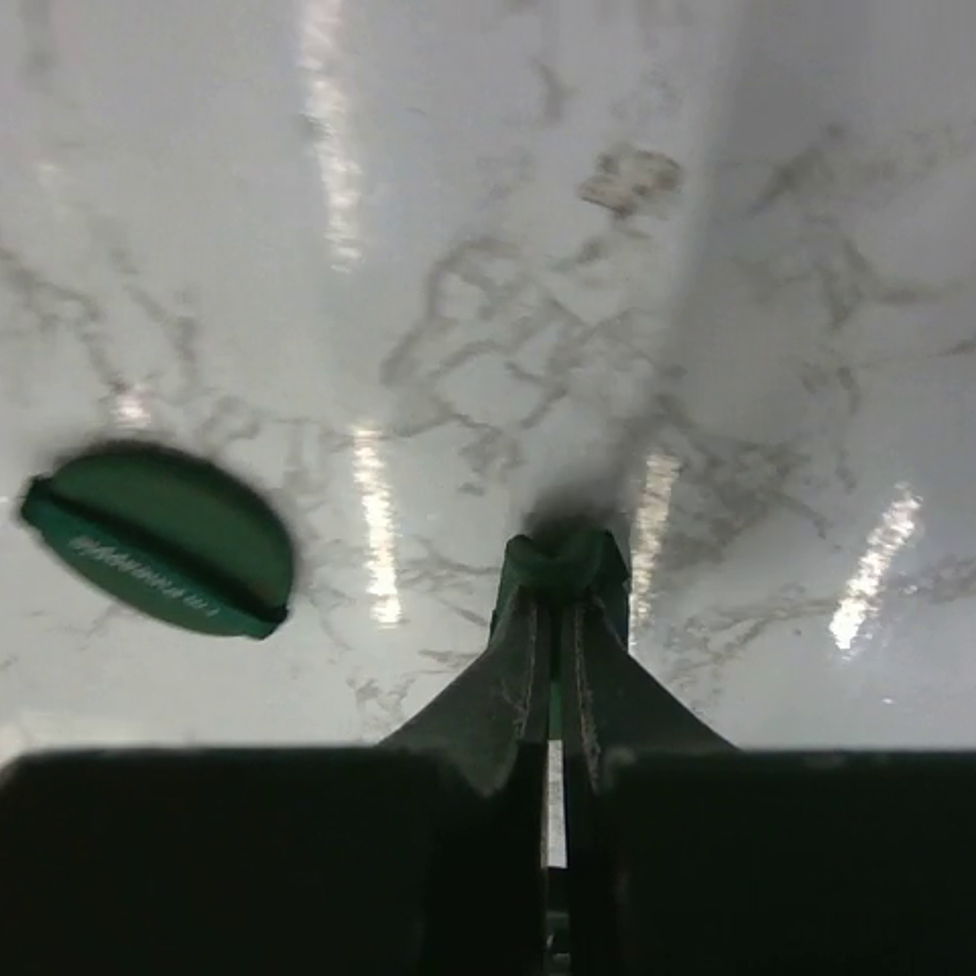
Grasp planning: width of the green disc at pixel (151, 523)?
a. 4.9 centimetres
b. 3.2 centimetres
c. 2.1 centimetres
a. 4.9 centimetres

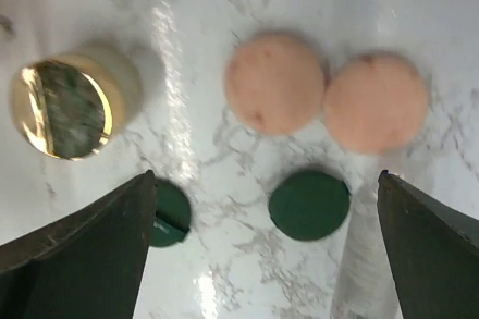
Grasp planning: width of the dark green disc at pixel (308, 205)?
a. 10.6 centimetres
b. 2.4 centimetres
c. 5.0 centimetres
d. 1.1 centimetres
c. 5.0 centimetres

